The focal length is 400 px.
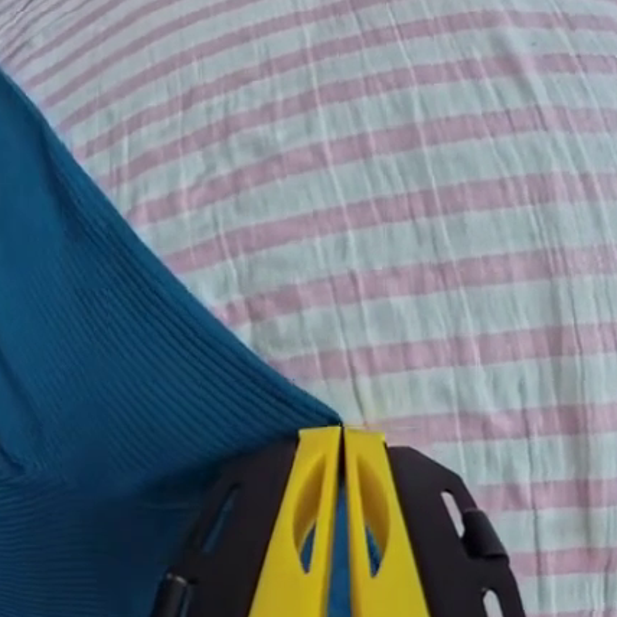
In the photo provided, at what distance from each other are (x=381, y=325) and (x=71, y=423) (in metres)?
0.20

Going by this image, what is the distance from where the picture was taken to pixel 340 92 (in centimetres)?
21.6

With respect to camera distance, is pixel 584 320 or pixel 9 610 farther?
pixel 9 610

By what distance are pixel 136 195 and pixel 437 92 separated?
0.596 feet

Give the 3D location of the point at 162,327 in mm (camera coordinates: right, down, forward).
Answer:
(-81, 8, 218)

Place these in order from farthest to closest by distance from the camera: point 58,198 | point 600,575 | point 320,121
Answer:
point 58,198 → point 320,121 → point 600,575

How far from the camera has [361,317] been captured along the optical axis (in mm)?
198

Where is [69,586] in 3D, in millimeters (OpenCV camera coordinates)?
(-183, 184, 216)

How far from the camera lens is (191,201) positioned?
234mm

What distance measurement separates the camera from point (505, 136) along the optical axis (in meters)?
0.18

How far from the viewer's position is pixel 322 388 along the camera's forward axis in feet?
0.65

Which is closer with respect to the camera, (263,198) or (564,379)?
(564,379)

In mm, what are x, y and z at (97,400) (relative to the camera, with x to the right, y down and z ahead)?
(-130, 48, 225)

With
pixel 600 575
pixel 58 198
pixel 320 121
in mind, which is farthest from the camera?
pixel 58 198

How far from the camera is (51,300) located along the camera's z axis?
0.25 metres

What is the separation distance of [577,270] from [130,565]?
302 mm

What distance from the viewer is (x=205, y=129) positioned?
0.782 ft

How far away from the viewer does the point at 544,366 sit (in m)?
0.17

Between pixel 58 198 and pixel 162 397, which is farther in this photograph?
pixel 58 198

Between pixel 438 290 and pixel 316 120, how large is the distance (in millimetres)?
114

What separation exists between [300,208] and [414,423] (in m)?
0.12

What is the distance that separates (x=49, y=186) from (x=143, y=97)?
0.296 feet

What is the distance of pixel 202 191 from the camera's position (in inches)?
9.15
